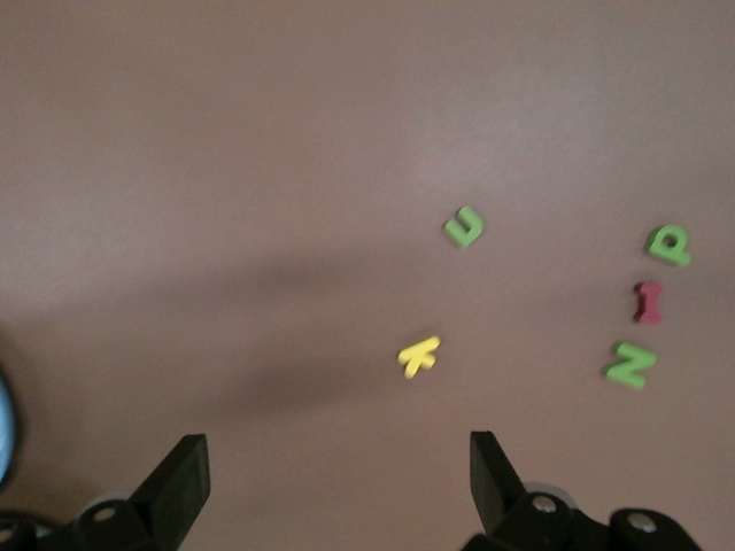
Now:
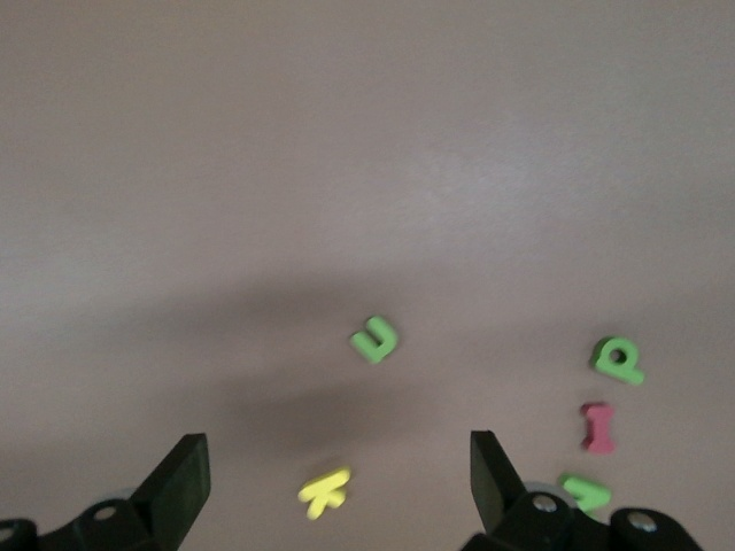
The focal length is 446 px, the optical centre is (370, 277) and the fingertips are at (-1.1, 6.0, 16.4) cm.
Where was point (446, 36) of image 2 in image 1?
out of view
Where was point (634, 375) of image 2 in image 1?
[682, 258]
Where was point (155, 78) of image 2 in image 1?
out of view
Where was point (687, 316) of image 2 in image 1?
[732, 206]
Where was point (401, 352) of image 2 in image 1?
[486, 237]
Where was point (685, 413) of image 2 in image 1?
[723, 290]
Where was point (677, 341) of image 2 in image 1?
[721, 228]
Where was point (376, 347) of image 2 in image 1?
[465, 233]
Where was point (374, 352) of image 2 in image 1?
[464, 238]
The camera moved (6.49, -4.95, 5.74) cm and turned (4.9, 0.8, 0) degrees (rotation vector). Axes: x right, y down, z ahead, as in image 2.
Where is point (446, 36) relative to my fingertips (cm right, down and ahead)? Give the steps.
Same point in image 1: out of view, so can't triangulate
Depth: about 27.7 cm
Right of the camera: about 4.8 cm
Down from the camera: about -15.1 cm
Offset = (right, down, depth) - fingertips = (4.8, -15.1, 27.7) - (-1.1, 6.0, 16.4) = (5.9, -21.1, 11.3) cm
Would closing now pinch that exact spot? no
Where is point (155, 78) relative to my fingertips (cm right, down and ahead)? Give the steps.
Same point in image 1: out of view, so can't triangulate
Depth: about 28.3 cm
Right of the camera: about -13.8 cm
Down from the camera: about -12.8 cm
Offset = (right, down, depth) - fingertips = (-13.8, -12.8, 28.3) - (-1.1, 6.0, 16.4) = (-12.7, -18.8, 11.9) cm
Would closing now pinch that exact spot? no
